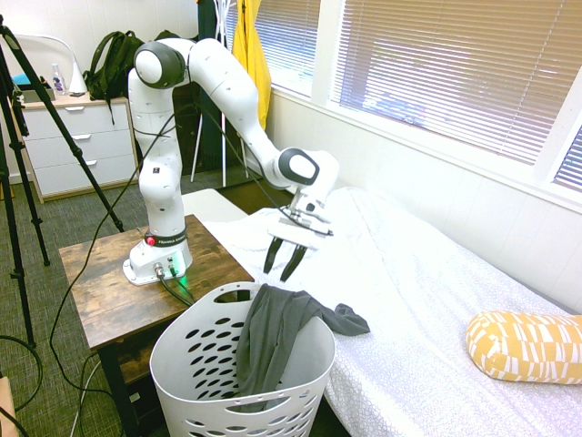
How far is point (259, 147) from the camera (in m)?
0.993
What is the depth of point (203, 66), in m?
0.834
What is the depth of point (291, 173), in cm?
90.2
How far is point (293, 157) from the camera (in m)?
0.899
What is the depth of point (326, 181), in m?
0.944
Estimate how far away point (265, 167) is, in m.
1.000
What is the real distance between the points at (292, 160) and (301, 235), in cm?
18.8
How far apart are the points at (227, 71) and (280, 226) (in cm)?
41.0
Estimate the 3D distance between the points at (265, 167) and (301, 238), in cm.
24.1
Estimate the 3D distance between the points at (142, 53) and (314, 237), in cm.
57.1
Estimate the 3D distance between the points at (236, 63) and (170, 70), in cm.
15.3
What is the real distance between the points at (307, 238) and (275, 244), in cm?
12.6
